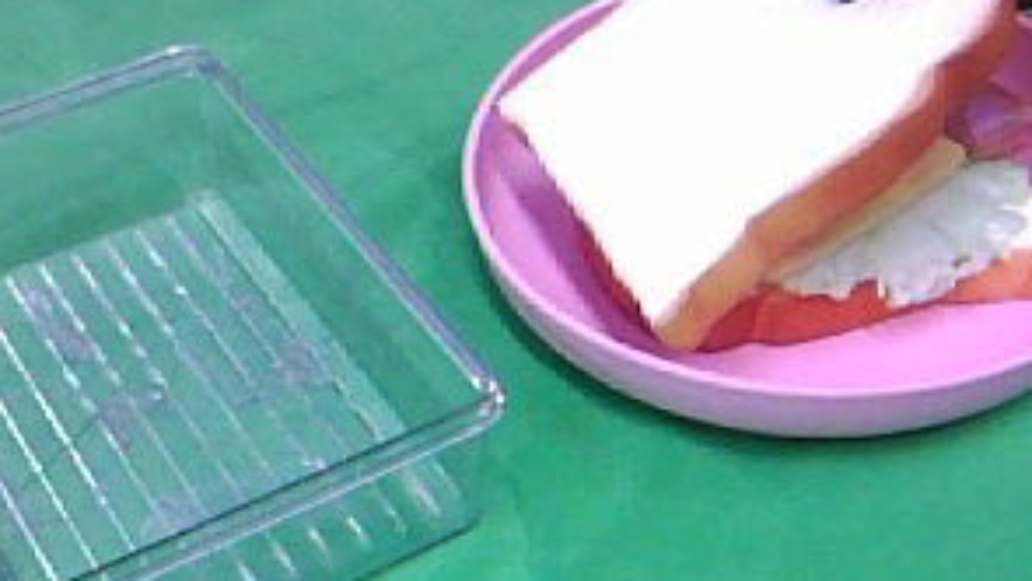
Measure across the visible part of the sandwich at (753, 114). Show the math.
Real span ≈ 13.1 cm
Opposite edges: (544, 164), (1004, 56)
Span in the image = √((1004 − 544)² + (164 − 56)²) = 473 px
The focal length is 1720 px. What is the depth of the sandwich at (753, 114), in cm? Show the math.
Depth = focal length × real span / span in the image = 1720 × 13.1 / 473 = 47.6 cm
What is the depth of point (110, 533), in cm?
47.6
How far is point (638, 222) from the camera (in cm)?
48.9
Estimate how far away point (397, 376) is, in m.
0.491
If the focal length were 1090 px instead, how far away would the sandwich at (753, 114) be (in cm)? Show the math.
Depth = focal length × real span / span in the image = 1090 × 13.1 / 473 = 30.2 cm
